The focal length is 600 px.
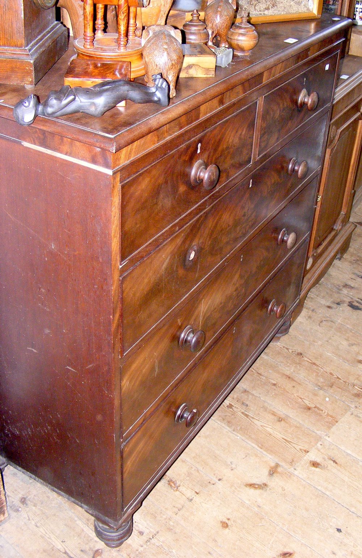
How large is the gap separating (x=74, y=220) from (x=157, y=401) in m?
0.54

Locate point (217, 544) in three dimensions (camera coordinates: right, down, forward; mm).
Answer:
(98, 719, 1634)

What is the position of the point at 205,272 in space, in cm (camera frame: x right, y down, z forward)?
(6, -2, 145)

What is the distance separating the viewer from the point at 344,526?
1702 mm

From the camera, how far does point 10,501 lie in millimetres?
1701

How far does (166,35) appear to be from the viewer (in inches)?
42.5

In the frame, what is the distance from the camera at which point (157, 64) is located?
1.08 m

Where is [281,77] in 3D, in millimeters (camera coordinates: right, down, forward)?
(251, -502, 1500)

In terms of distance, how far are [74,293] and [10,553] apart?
2.73ft

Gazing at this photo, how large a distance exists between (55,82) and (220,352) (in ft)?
2.94

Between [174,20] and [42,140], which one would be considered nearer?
[42,140]

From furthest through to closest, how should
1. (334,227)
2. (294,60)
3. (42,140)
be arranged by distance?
(334,227) > (294,60) > (42,140)

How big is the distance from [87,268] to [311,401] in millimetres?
1250

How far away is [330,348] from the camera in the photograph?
234cm

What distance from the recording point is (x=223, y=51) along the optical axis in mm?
1299

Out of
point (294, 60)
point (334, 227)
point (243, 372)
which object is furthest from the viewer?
point (334, 227)

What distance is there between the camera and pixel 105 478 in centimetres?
139

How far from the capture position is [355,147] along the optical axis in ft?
8.39

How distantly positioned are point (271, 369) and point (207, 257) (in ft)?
3.00

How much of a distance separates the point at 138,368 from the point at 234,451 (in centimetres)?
75

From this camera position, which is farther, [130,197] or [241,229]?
[241,229]

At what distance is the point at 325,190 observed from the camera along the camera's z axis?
7.64 feet

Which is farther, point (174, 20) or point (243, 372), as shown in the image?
point (243, 372)
